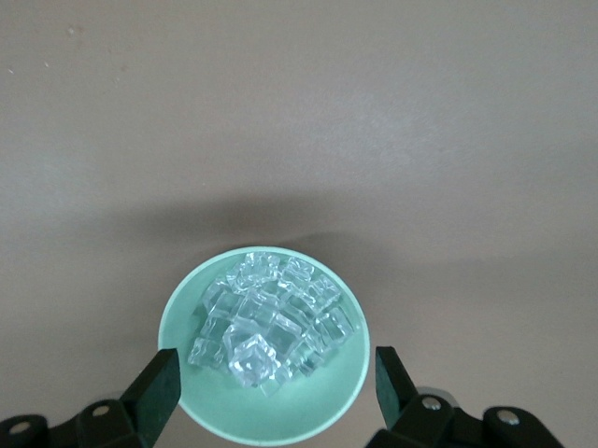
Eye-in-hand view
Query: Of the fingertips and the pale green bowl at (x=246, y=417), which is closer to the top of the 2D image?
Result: the fingertips
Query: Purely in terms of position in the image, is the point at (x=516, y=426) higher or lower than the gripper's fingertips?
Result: lower
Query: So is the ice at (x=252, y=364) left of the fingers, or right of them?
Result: left
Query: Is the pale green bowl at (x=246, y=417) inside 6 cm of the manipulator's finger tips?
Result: no
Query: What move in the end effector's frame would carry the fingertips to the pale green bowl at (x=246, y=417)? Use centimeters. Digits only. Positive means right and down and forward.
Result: (-2.7, 8.3, 7.6)
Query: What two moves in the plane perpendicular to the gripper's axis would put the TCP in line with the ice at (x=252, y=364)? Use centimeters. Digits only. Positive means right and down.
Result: (-2.3, 4.9)
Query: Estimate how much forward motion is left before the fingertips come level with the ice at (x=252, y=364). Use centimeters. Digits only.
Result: 8.6
